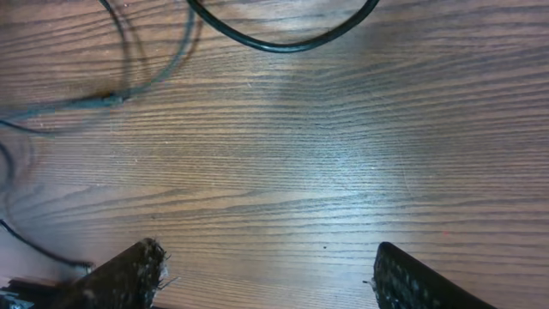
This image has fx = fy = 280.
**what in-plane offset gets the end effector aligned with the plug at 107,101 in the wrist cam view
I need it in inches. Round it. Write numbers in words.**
left five inches and up one inch

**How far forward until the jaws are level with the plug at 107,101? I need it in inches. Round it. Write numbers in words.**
six inches

